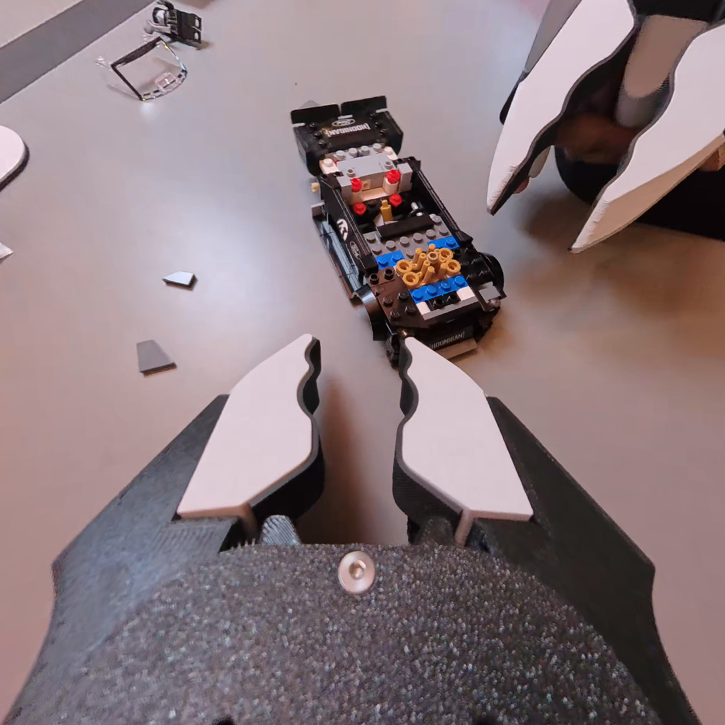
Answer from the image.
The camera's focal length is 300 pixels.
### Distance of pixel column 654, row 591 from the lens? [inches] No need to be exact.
5

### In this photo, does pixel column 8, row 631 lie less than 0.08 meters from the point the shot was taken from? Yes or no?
No

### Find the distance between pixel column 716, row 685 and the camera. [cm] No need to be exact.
12

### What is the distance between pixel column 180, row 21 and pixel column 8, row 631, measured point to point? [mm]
392

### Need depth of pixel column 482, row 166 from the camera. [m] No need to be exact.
0.23

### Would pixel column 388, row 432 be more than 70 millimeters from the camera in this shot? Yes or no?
Yes

